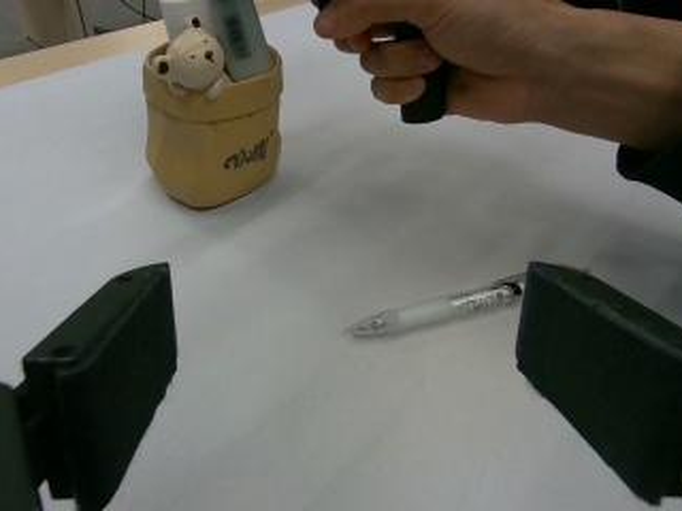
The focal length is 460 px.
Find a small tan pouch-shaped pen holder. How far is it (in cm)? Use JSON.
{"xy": [212, 152], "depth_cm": 25.5}
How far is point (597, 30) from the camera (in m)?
0.214
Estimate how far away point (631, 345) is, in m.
0.070
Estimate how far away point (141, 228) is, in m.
0.268
